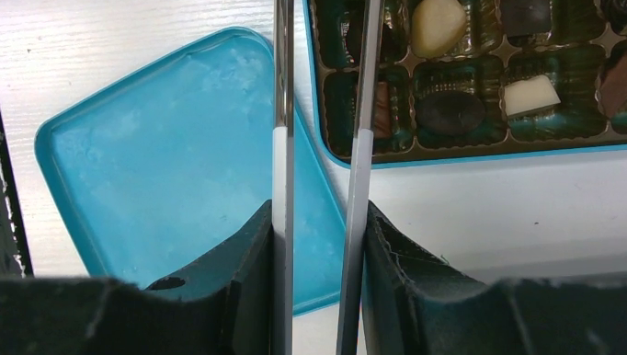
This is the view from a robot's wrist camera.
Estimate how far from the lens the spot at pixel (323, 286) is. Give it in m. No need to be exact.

0.27 meters

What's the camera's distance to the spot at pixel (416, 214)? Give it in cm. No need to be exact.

25 centimeters

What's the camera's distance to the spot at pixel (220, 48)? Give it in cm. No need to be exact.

25 centimeters

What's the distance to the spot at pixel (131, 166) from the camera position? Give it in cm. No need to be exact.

28 centimeters

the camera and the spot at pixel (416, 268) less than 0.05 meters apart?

no

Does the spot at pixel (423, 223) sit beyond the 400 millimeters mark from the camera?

no

